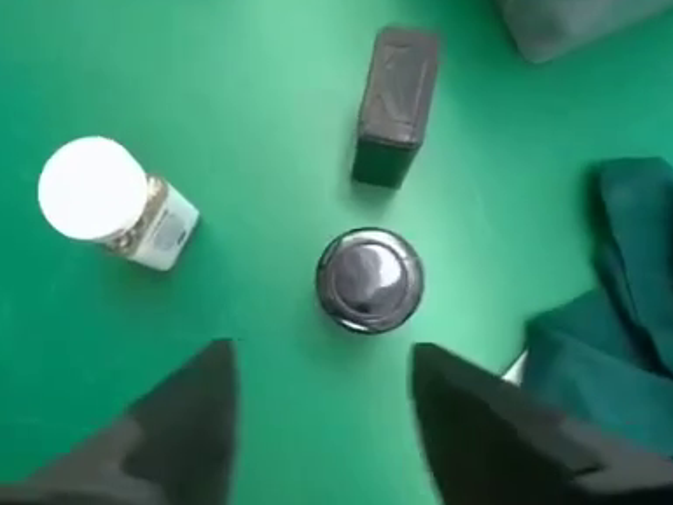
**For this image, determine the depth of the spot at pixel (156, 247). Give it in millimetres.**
about 287 millimetres

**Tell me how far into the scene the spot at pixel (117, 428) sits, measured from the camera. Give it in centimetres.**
about 6.5 centimetres

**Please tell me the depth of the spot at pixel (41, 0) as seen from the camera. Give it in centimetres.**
about 36.4 centimetres

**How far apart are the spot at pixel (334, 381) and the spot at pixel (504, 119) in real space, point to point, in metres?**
about 0.188 metres

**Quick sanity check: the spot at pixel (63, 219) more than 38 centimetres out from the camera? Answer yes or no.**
no

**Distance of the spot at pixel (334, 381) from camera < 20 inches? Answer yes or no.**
yes

